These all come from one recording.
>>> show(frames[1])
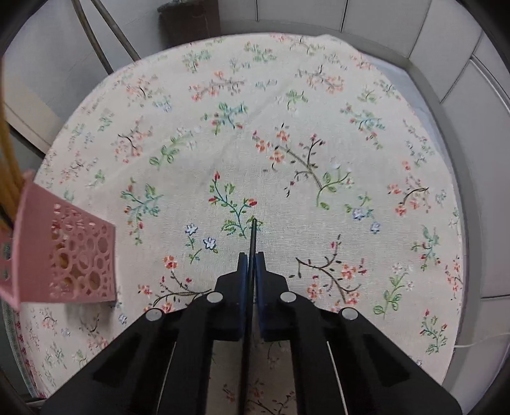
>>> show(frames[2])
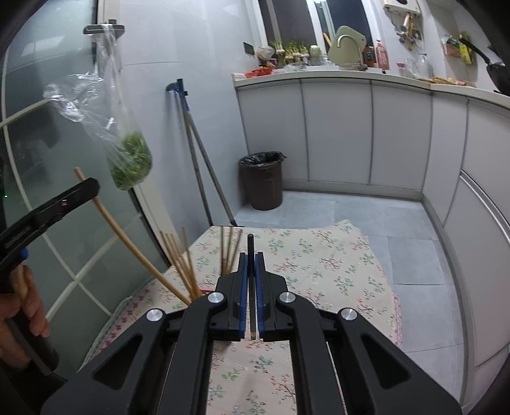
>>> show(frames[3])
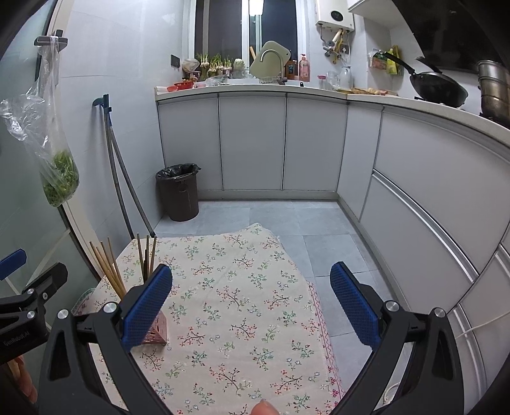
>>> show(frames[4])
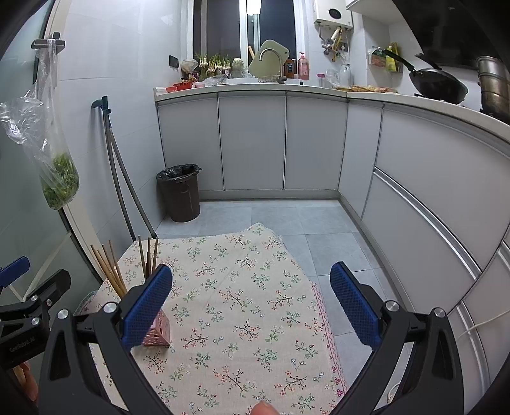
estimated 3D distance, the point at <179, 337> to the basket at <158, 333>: 71 mm.
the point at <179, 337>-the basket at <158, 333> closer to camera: The basket at <158, 333>.
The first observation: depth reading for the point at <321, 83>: 170 mm.
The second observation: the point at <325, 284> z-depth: 404 mm.
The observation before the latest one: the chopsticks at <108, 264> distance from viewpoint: 309 mm.
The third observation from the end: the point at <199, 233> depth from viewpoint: 905 mm.
